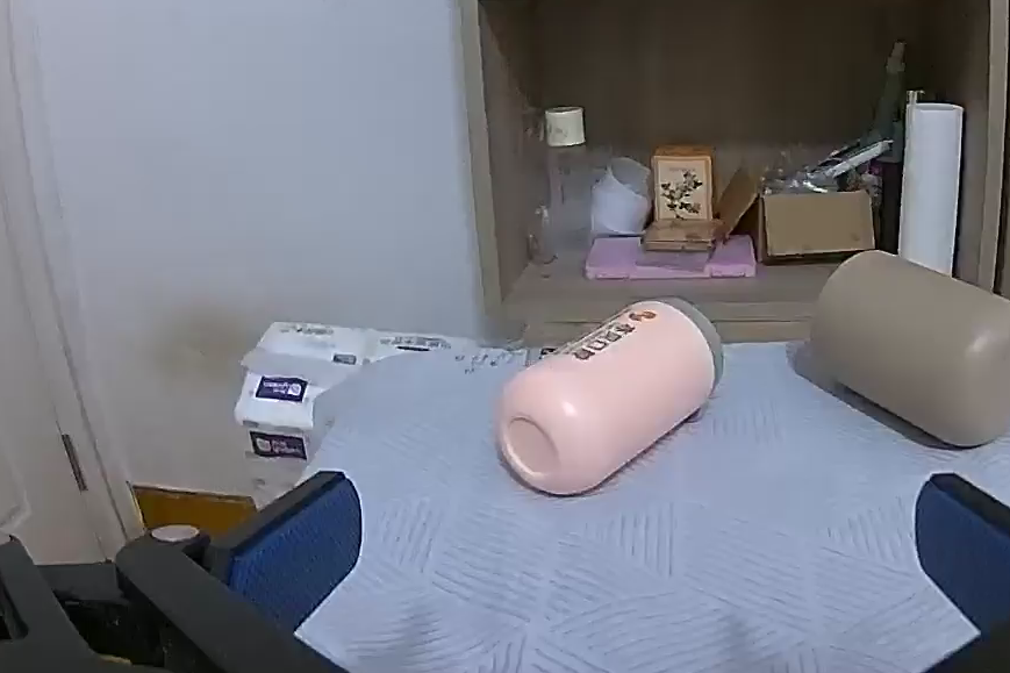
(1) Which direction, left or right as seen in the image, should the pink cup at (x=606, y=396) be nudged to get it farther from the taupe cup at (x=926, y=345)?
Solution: left
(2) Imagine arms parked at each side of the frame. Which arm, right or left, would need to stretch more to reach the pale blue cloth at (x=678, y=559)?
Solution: left
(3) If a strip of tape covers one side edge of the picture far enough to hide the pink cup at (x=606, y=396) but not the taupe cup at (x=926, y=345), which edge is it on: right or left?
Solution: left
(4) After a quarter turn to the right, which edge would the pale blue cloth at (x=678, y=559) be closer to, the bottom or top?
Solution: bottom
